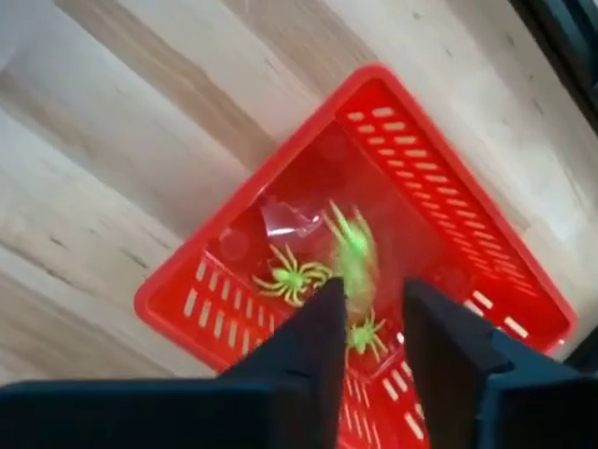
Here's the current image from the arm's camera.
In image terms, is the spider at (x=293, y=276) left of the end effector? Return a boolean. true
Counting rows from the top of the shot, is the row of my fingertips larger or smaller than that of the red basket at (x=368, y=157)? larger
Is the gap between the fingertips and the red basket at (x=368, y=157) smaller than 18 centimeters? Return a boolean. true
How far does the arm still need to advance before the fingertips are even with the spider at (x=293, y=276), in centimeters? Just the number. 8.0
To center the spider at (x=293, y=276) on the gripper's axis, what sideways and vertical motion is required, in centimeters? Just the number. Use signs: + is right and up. [-3.4, -3.7]
